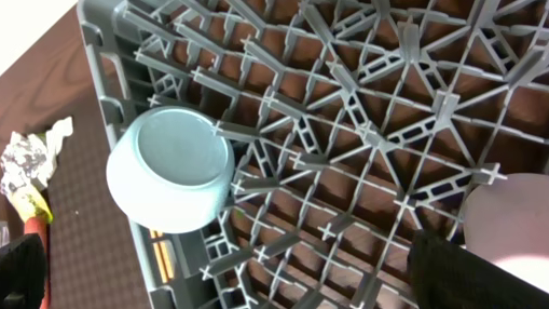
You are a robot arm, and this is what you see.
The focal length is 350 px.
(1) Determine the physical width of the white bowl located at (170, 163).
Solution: about 0.103m
